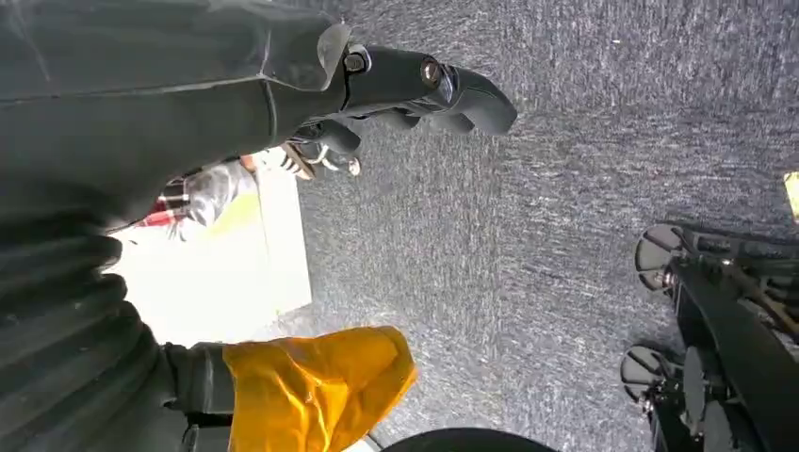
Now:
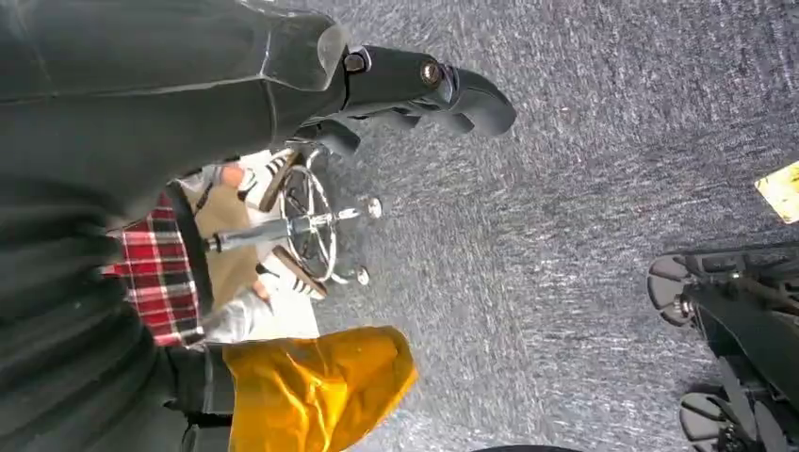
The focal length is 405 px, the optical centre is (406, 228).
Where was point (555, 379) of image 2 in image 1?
[520, 305]
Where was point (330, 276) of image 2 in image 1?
[321, 160]
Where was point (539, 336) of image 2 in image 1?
[516, 265]
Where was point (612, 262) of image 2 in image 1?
[610, 215]
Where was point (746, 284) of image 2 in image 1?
[732, 272]
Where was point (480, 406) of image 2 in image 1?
[443, 311]
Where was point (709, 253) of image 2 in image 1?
[709, 233]
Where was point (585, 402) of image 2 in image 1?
[541, 330]
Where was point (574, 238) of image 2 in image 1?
[580, 183]
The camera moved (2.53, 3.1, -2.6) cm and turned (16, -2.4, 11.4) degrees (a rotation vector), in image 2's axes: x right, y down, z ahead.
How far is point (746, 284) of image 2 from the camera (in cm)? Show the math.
Same point in image 1: (732, 272)
Lens distortion: small
Corrected for the turn = (732, 272) rotated by (-16, 2.4, -11.4) degrees = (793, 321)
Disparity in x = 793 - 746 = 47 px
Pixels from centre = 793 - 406 = 387 px
Depth = (focal length * move right - pixels from centre * move ahead) / disparity = (405 * 2.53 - 387 * (-2.6)) / 47 = (1024.65 - (-1006.2)) / 47 = 2030.85 / 47 = 43.2 cm
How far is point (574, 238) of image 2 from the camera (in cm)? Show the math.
Same point in image 1: (580, 183)
Lens distortion: small
Corrected for the turn = (580, 183) rotated by (-16, 2.4, -11.4) degrees = (598, 260)
Disparity in x = 598 - 574 = 24 px
Pixels from centre = 598 - 406 = 192 px
Depth = (focal length * move right - pixels from centre * move ahead) / disparity = (405 * 2.53 - 192 * (-2.6)) / 24 = (1024.65 - (-499.2)) / 24 = 1523.85 / 24 = 63.5 cm
